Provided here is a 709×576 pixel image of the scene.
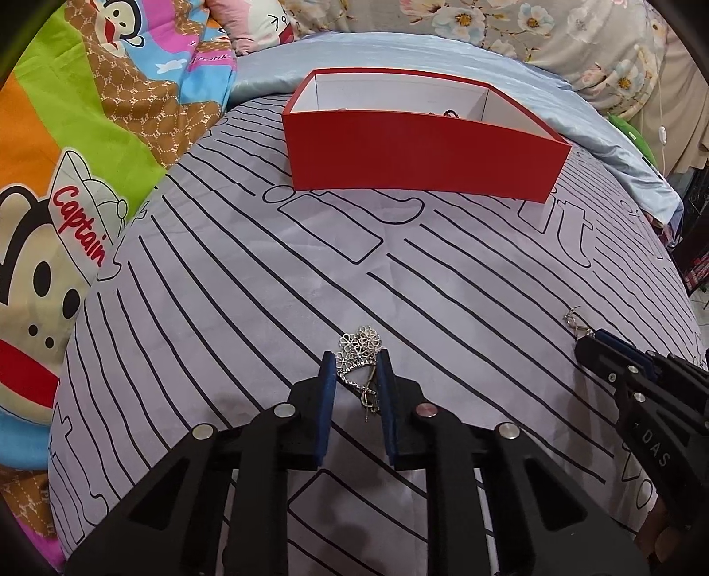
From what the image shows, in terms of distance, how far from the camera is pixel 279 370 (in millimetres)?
126

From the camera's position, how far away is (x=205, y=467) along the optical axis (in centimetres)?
4.9

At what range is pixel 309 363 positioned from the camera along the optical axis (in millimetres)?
128

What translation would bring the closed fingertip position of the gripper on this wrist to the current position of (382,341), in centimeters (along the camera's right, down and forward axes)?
(1.4, -0.8, 0.4)

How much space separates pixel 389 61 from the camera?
39.9 centimetres

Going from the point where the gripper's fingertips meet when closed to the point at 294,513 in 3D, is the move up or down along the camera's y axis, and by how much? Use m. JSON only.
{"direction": "down", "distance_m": 0.064}

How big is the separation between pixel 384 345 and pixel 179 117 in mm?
457

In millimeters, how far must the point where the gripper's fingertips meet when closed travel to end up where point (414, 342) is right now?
32

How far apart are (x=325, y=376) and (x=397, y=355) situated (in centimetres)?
4.7

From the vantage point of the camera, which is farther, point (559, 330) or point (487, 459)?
point (559, 330)

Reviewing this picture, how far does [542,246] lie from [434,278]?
0.340ft

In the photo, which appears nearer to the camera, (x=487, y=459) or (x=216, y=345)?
(x=487, y=459)

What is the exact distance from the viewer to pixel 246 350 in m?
0.131

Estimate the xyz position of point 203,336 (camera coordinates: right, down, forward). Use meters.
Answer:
(-0.084, 0.027, 0.133)

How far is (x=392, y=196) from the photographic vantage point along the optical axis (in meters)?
0.195

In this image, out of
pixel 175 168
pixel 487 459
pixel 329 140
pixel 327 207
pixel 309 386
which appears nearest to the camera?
pixel 487 459

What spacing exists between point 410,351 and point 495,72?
79.6 centimetres

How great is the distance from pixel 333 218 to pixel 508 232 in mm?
130

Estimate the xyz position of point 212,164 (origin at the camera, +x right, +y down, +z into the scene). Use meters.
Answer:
(-0.142, -0.123, 0.227)

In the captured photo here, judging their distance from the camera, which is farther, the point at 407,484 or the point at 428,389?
the point at 428,389

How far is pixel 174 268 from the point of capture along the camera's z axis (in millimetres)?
157

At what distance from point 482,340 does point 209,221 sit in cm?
20.0

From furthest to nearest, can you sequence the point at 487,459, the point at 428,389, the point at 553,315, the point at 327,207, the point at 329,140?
the point at 327,207 > the point at 329,140 > the point at 553,315 > the point at 428,389 > the point at 487,459

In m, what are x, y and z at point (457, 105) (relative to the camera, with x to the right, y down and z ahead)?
(0.134, -0.238, 0.281)

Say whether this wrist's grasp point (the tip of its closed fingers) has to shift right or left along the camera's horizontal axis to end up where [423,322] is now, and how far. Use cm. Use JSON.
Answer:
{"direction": "right", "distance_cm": 3.7}

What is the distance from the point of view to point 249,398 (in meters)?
0.117

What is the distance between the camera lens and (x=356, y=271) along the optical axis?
0.158m
